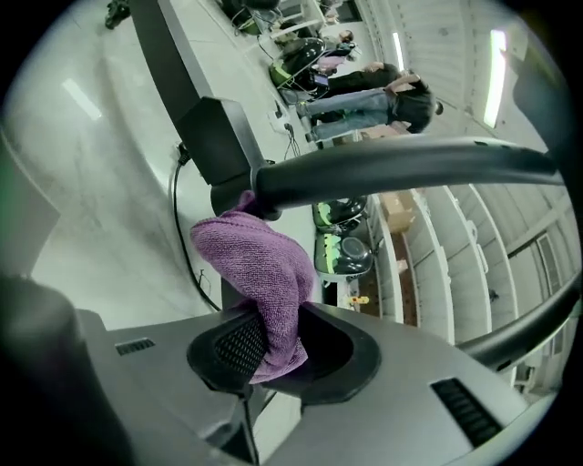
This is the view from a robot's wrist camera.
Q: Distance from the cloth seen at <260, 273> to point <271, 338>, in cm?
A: 4.8 cm
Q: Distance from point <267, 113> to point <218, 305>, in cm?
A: 68.7 cm
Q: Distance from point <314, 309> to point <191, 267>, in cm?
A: 19.1 cm
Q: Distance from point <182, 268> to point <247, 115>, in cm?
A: 45.3 cm
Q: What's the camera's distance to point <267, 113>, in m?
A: 0.470 m
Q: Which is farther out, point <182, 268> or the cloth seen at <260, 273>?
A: point <182, 268>
